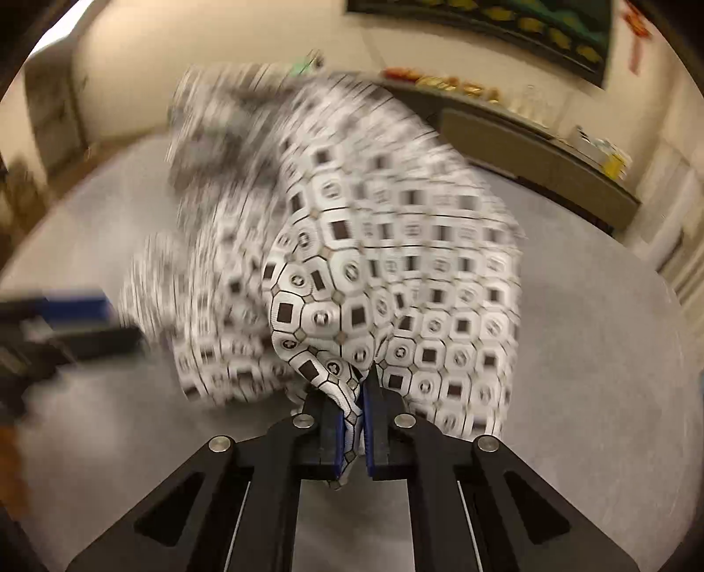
Report the depth value at point [249, 370]. A rough figure will do. Write numbers in words.
eleven centimetres

Report the depth value at point [264, 350]. A rough figure will do. Write numbers in words.
eleven centimetres

Report the depth value at point [239, 468]. A rough figure will do. Write numbers in words.
six centimetres

